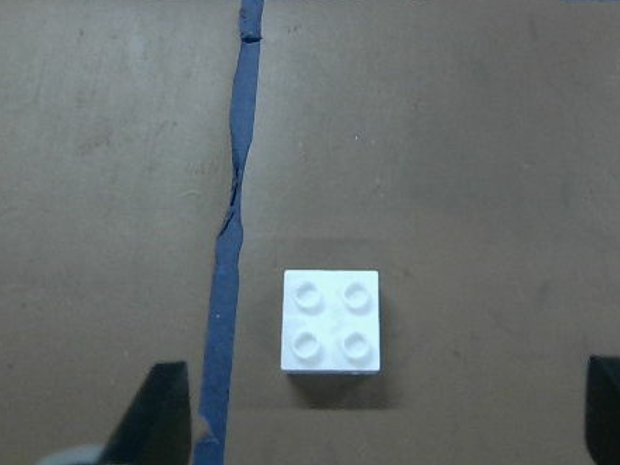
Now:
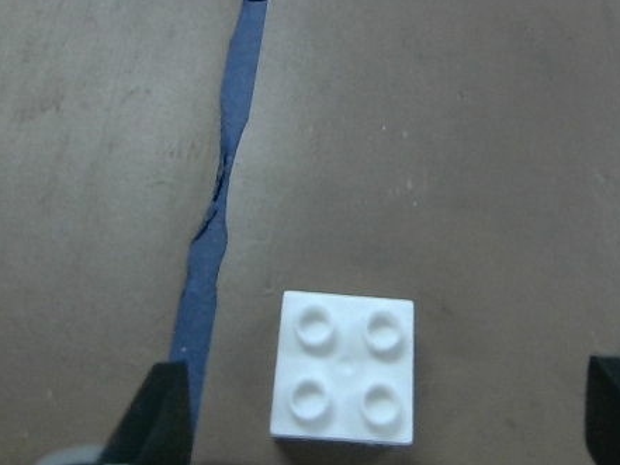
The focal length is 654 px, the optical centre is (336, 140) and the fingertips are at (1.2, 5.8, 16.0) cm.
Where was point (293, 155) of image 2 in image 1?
[287, 165]
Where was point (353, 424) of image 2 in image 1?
[338, 360]
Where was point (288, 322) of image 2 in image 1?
[289, 292]
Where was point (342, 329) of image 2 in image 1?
[327, 295]
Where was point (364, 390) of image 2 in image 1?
[344, 336]
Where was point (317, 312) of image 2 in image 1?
[308, 284]
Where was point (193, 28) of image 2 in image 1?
[204, 69]
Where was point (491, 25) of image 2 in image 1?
[438, 46]
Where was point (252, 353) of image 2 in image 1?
[266, 314]
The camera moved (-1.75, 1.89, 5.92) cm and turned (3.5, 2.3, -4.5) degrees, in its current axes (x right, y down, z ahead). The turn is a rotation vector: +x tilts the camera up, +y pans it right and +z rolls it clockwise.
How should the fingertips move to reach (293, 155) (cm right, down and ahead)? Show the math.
In image 1: (287, 165)
Lens distortion: small
Corrected for the turn = (287, 165) rotated by (-3.5, -2.3, 4.5) degrees = (257, 200)
Parallax in y = 200 - 155 = 45 px
Pixels from centre = 200 - 140 = 60 px
Depth = (focal length * move down - pixels from centre * move ahead) / parallax = (654 * 1.89 - 60 * 5.92) / 45 = (1236.06 - 355.2) / 45 = 880.86 / 45 = 19.6 cm
Right of the camera = (x - centre x) * depth / focal length = (293 - 336) * 19.6 / 654 = -1.3 cm
Down from the camera = (y - centre y) * depth / focal length = (155 - 140) * 19.6 / 654 = 0.4 cm
From the fingertips = (right, down, depth) - fingertips = (-1.3, 0.4, 19.6) - (1.2, 5.8, 16.0) = (-2.5, -5.4, 3.6) cm
Between the fingers? no
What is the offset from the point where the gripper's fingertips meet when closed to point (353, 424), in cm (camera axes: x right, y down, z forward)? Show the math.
In image 1: (338, 360)
Lens distortion: small
Corrected for the turn = (338, 360) rotated by (-3.5, -2.3, 4.5) degrees = (292, 404)
Parallax in x = 292 - 353 = -61 px
Pixels from centre = 292 - 336 = -44 px
Depth = (focal length * move right - pixels from centre * move ahead) / parallax = (654 * (-1.75) - (-44) * 5.92) / (-61) = (-1144.5 - (-260.48)) / (-61) = -884.02 / (-61) = 14.5 cm
Right of the camera = (x - centre x) * depth / focal length = (353 - 336) * 14.5 / 654 = 0.4 cm
Down from the camera = (y - centre y) * depth / focal length = (424 - 140) * 14.5 / 654 = 6.3 cm
From the fingertips = (right, down, depth) - fingertips = (0.4, 6.3, 14.5) - (1.2, 5.8, 16.0) = (-0.8, 0.5, -1.5) cm
Between the fingers? yes
